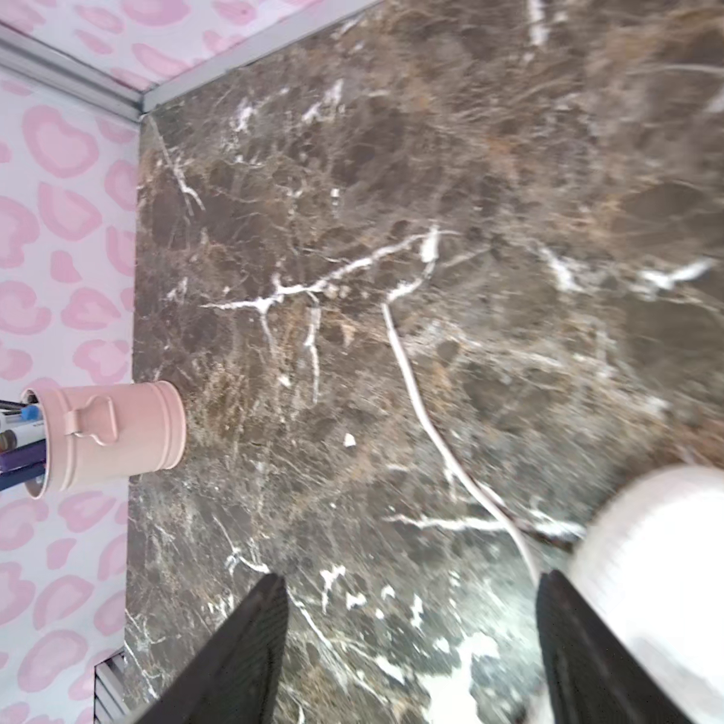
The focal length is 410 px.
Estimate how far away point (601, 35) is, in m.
0.202
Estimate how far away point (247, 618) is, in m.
0.077
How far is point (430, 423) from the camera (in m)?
0.257
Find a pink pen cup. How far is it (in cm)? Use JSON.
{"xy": [117, 431], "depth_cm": 37.7}
